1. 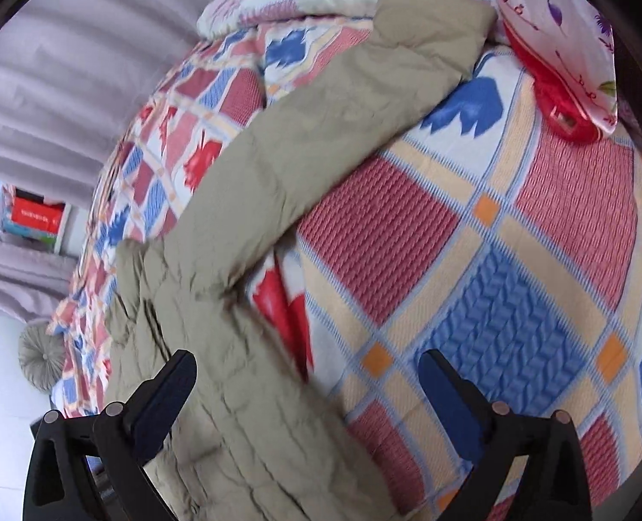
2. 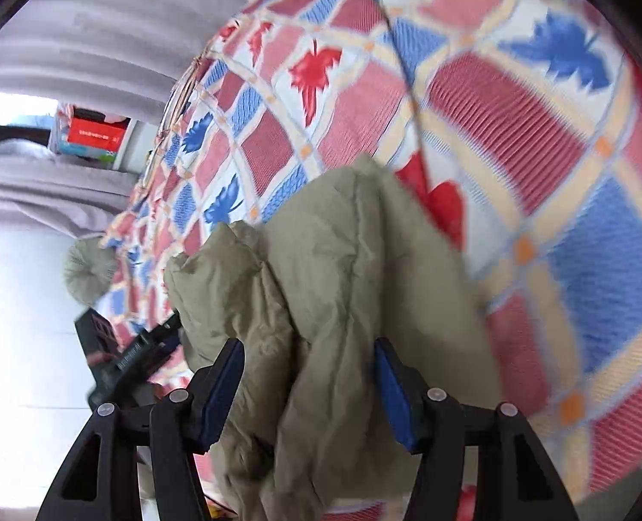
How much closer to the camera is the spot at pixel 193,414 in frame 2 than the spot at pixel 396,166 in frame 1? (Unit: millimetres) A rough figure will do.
118
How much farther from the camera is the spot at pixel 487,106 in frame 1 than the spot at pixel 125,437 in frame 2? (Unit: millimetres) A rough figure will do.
96
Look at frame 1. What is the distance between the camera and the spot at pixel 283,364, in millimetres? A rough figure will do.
174
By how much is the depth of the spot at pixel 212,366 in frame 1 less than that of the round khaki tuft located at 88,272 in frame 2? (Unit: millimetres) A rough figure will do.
691
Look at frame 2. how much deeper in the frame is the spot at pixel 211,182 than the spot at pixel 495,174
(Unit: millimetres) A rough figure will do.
370
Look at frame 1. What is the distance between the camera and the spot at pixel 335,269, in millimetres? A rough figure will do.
178
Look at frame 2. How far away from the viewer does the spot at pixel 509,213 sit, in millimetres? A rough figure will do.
141
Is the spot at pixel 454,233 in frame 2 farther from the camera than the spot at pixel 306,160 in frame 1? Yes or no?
No.
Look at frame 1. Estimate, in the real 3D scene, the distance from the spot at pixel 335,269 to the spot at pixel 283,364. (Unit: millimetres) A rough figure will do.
76
